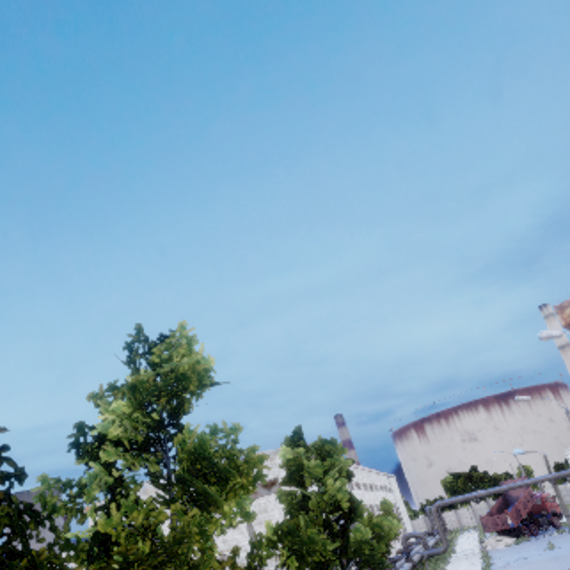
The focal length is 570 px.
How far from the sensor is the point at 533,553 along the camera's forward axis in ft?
154

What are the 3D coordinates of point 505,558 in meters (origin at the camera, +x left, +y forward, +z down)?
(-17.22, 47.62, 22.27)

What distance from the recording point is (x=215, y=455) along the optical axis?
1128 centimetres

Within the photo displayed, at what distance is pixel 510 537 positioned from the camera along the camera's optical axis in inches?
2448

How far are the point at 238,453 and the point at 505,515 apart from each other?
188 ft

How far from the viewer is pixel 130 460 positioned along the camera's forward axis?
10.5m

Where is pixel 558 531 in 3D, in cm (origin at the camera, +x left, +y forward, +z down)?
(-2579, 5841, 2428)

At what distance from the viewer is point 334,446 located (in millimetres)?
24431

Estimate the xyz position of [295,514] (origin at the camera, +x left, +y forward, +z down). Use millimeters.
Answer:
(-312, 23469, 9688)

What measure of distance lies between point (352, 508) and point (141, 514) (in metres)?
15.5

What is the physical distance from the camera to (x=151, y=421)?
10.8 meters

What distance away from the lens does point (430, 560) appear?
58.0 metres

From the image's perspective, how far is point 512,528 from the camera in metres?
60.1

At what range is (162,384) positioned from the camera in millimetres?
10440
